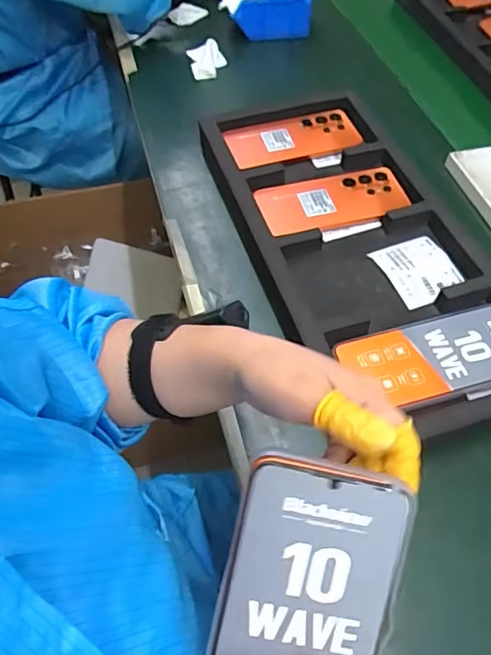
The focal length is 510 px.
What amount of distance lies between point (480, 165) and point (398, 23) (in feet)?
1.60

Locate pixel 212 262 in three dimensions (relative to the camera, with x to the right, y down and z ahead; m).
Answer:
(-0.037, -0.071, 0.558)

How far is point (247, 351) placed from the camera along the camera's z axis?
0.29 m

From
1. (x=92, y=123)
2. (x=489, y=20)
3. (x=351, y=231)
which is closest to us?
(x=351, y=231)

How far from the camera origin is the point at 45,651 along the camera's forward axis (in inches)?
7.72

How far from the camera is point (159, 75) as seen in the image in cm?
79.4

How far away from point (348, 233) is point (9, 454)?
43.7 cm

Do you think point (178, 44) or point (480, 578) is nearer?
point (480, 578)

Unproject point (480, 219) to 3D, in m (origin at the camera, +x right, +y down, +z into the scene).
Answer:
(0.260, -0.119, 0.565)

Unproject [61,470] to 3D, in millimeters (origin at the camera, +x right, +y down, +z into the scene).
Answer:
(-99, 78, 270)

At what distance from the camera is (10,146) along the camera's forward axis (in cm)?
104.9

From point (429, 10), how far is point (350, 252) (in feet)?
1.98

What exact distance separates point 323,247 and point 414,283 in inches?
4.16

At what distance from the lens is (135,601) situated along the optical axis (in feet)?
0.85

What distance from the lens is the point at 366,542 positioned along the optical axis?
0.23m

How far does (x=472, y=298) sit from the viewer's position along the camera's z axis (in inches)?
19.29

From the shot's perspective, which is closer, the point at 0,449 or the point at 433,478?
the point at 0,449

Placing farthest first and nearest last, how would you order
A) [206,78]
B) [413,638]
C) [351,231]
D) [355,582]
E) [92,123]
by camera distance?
1. [92,123]
2. [206,78]
3. [351,231]
4. [413,638]
5. [355,582]

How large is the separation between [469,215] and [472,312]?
14.4 centimetres

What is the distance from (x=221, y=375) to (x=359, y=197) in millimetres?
370

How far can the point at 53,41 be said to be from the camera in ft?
3.06

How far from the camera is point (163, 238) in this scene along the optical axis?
3.491 ft

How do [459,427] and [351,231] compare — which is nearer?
[459,427]
